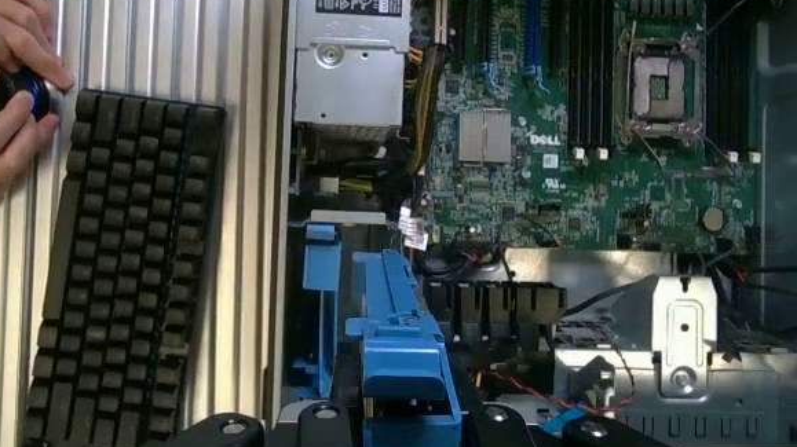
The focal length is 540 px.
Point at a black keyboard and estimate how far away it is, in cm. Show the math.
Position in the image: (128, 251)
Endpoints: (47, 284), (192, 308)
Size in the image = √((192 - 47)² + (308 - 284)²) = 147 px
True size ≈ 12.1 cm
Depth = focal length · true size / size in the image = 540 · 12.1 / 147 = 44.4 cm
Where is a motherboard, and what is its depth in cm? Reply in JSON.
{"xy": [593, 127], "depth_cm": 47.0}
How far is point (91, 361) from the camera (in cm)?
43.6
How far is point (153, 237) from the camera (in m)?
0.44
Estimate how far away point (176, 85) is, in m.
0.48
